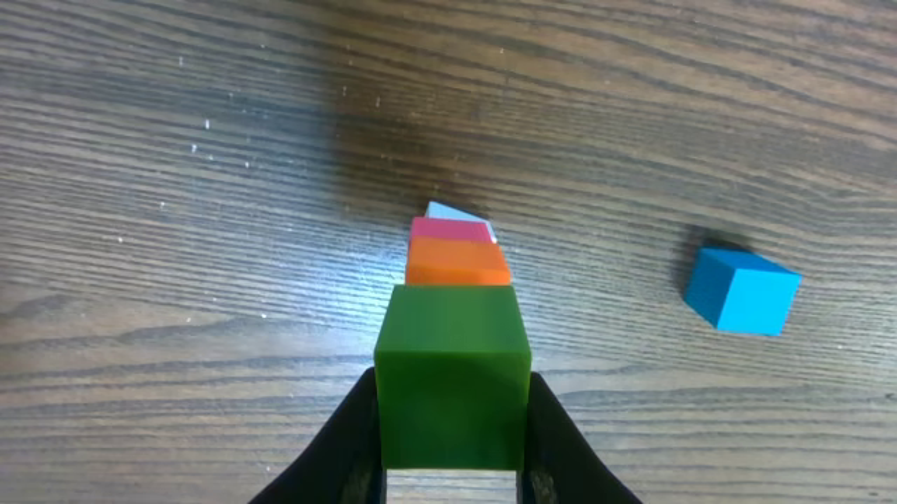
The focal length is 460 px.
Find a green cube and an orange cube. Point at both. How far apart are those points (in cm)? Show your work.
Green cube: at (452, 367), depth ≈ 7.5 cm
Orange cube: at (459, 262), depth ≈ 11.4 cm
Offset across the image ≈ 1.7 cm
Depth offset = 11.4 - 7.5 = 3.9 cm
Straight-line distance = √(offset across the image² + depth offset²) = √(1.7² + 3.9²) = 4.3 cm
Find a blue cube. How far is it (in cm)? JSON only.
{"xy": [742, 291], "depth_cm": 17.2}
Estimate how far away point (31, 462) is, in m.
0.220
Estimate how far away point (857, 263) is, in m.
0.198
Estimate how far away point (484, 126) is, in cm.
17.7
